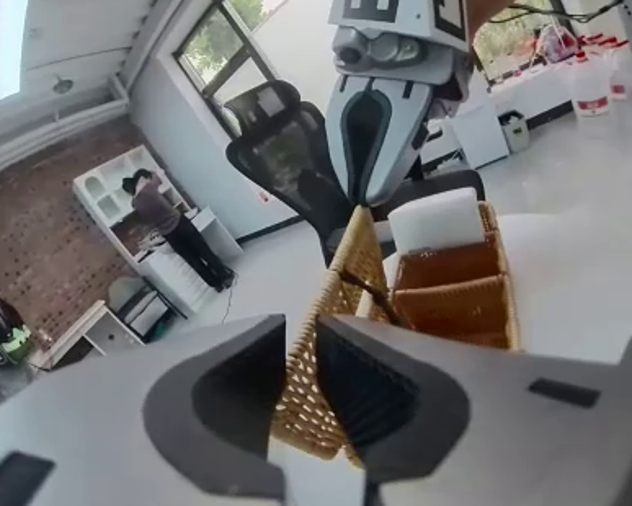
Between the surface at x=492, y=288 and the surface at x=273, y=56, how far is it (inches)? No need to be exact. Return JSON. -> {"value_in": 107}
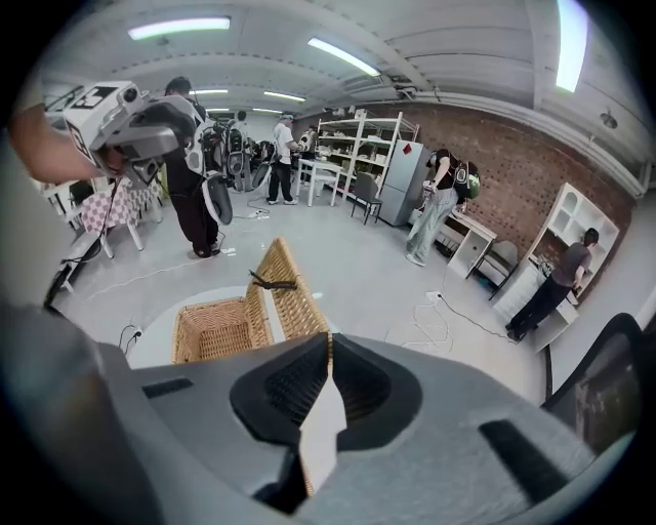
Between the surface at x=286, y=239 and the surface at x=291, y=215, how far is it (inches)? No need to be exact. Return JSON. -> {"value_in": 28}
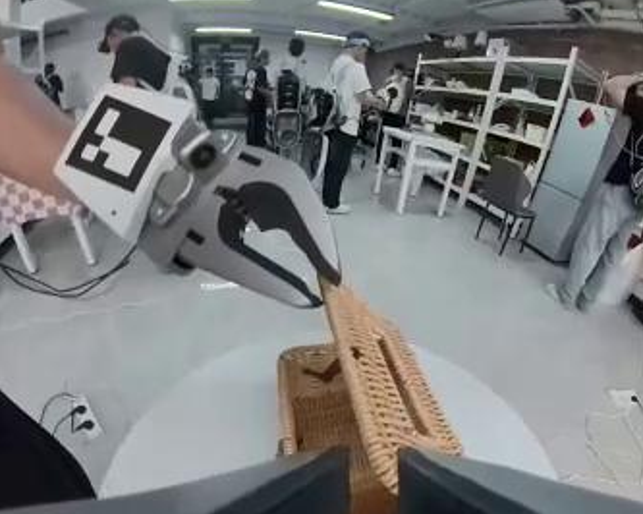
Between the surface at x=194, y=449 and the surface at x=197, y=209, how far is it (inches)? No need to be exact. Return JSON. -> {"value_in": 9}
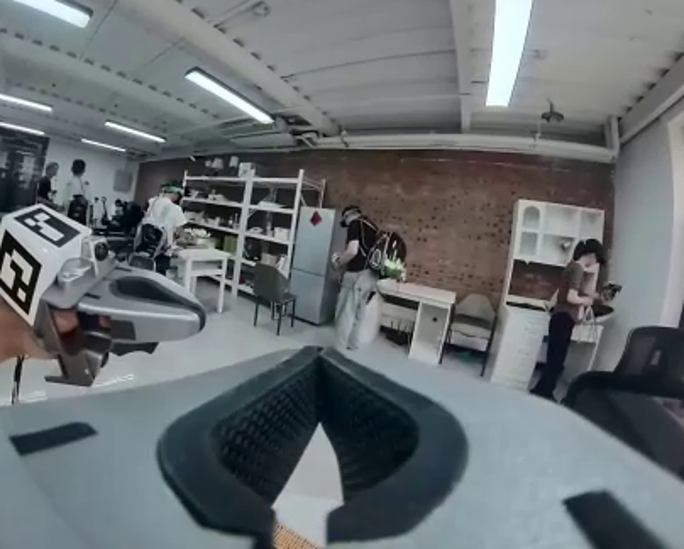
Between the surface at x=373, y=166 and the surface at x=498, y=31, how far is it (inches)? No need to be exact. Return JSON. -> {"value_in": 101}
